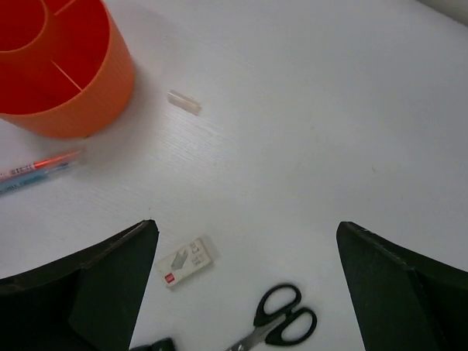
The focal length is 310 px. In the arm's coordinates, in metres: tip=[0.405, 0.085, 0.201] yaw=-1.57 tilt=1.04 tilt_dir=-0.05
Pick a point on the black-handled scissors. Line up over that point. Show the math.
Black-handled scissors: pixel (271, 325)
Going straight down, the gripper lands at: (235, 235)
Gap right in the picture ~ 0.038 m
Gap up in the picture ~ -0.096 m
Picture right, in the arm's axes = (cos(yaw), sin(yaw)) = (cos(-1.57), sin(-1.57)) = (0.001, -1.000)
Picture up, in the arm's axes = (-sin(yaw), cos(yaw)) = (1.000, 0.001)
Move = gap right * picture right + gap up * picture up = 0.038 * (0.001, -1.000) + (-0.096) * (1.000, 0.001) = (-0.096, -0.038) m
Goal = tip + move = (0.405, 0.085) + (-0.096, -0.038) = (0.309, 0.047) m
Distance to move = sqrt((-0.096)**2 + (-0.038)**2) = 0.103 m
Lined up before the move (within 0.02 m)? 0.103 >= 0.02, so no
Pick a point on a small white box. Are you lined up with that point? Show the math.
Small white box: pixel (174, 267)
Going straight down, the gripper lands at: (235, 235)
Gap right in the picture ~ -0.065 m
Gap up in the picture ~ -0.033 m
Picture right, in the arm's axes = (cos(yaw), sin(yaw)) = (cos(-1.57), sin(-1.57)) = (0.001, -1.000)
Picture up, in the arm's axes = (-sin(yaw), cos(yaw)) = (1.000, 0.001)
Move = gap right * picture right + gap up * picture up = -0.065 * (0.001, -1.000) + (-0.033) * (1.000, 0.001) = (-0.033, 0.065) m
Goal = tip + move = (0.405, 0.085) + (-0.033, 0.065) = (0.372, 0.150) m
Distance to move = sqrt((-0.033)**2 + 0.065**2) = 0.073 m
Lined up (within 0.02 m)? 0.073 >= 0.02, so no
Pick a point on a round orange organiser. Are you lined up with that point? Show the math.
Round orange organiser: pixel (67, 67)
Going straight down, the gripper lands at: (235, 235)
Gap right in the picture ~ -0.164 m
Gap up in the picture ~ 0.158 m
Picture right, in the arm's axes = (cos(yaw), sin(yaw)) = (cos(-1.57), sin(-1.57)) = (0.001, -1.000)
Picture up, in the arm's axes = (-sin(yaw), cos(yaw)) = (1.000, 0.001)
Move = gap right * picture right + gap up * picture up = -0.164 * (0.001, -1.000) + 0.158 * (1.000, 0.001) = (0.158, 0.164) m
Goal = tip + move = (0.405, 0.085) + (0.158, 0.164) = (0.563, 0.249) m
Distance to move = sqrt(0.158**2 + 0.164**2) = 0.228 m
Lined up (within 0.02 m)? 0.228 >= 0.02, so no
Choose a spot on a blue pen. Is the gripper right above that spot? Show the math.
Blue pen: pixel (40, 174)
Going straight down, the gripper lands at: (235, 235)
Gap right in the picture ~ -0.219 m
Gap up in the picture ~ 0.068 m
Picture right, in the arm's axes = (cos(yaw), sin(yaw)) = (cos(-1.57), sin(-1.57)) = (0.001, -1.000)
Picture up, in the arm's axes = (-sin(yaw), cos(yaw)) = (1.000, 0.001)
Move = gap right * picture right + gap up * picture up = -0.219 * (0.001, -1.000) + 0.068 * (1.000, 0.001) = (0.068, 0.219) m
Goal = tip + move = (0.405, 0.085) + (0.068, 0.219) = (0.473, 0.304) m
Distance to move = sqrt(0.068**2 + 0.219**2) = 0.229 m
Lined up (within 0.02 m)? 0.229 >= 0.02, so no
